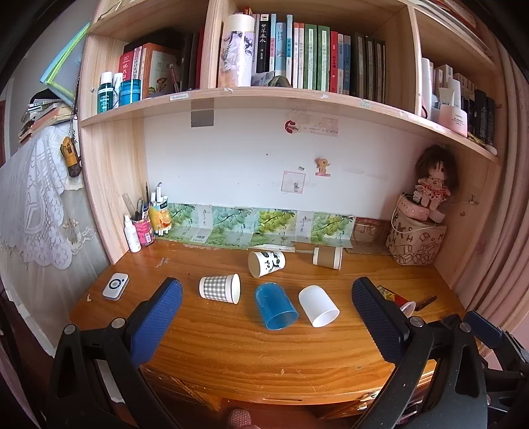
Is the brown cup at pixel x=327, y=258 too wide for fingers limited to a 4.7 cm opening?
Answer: yep
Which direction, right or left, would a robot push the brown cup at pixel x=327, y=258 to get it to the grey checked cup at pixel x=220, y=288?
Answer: left
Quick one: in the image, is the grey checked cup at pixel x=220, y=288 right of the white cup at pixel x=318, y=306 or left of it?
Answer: left
